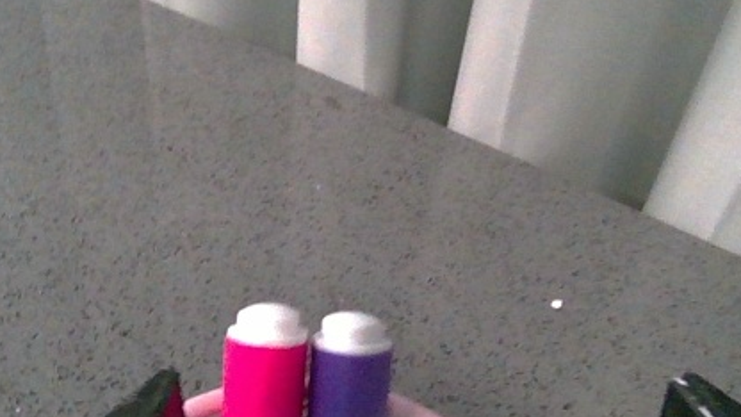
left shift needed to align gripper with the pink pen at pixel 264,357? Return a boolean. true
How close are the fingertips to the purple pen at pixel 350,371, distance-wise? Round it. Looks like 1 in.
